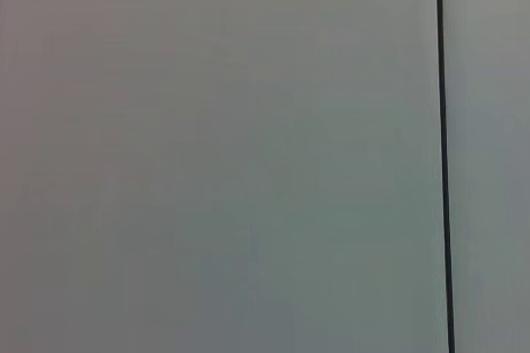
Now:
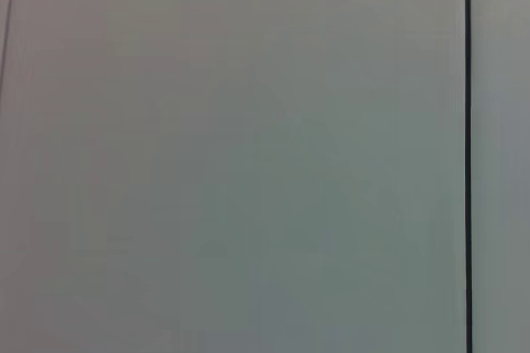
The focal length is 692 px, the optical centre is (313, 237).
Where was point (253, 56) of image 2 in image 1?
[229, 134]
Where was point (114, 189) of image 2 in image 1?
[90, 272]
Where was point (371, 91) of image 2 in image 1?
[347, 168]
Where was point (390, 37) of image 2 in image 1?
[365, 113]
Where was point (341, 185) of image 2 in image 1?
[319, 265]
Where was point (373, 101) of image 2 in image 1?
[350, 179]
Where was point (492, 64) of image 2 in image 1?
[469, 139]
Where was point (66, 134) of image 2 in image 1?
[43, 217]
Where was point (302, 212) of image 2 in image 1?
[280, 294]
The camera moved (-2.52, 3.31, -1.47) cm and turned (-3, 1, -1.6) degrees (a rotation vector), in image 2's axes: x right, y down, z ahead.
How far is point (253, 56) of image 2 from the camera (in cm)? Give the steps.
Match in image 1: (229, 134)
Lens distortion: small
Corrected for the turn = (229, 134) rotated by (3, -1, 1.6) degrees = (219, 94)
Parallax in y = 94 - 56 = 38 px
Pixels from centre = 94 - 237 = -143 px
Depth = (focal length * move down - pixels from centre * move ahead) / parallax = (692 * 3.31 - (-143) * (-1.47)) / 38 = (2290.52 - 210.21) / 38 = 2080.31 / 38 = 54.7 cm
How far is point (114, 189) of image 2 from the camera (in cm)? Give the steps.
Match in image 1: (90, 272)
Lens distortion: small
Corrected for the turn = (90, 272) rotated by (3, -1, 1.6) degrees = (76, 229)
Parallax in y = 229 - 189 = 40 px
Pixels from centre = 229 - 237 = -8 px
Depth = (focal length * move down - pixels from centre * move ahead) / parallax = (692 * 3.31 - (-8) * (-1.47)) / 40 = (2290.52 - 11.76) / 40 = 2278.76 / 40 = 57.0 cm
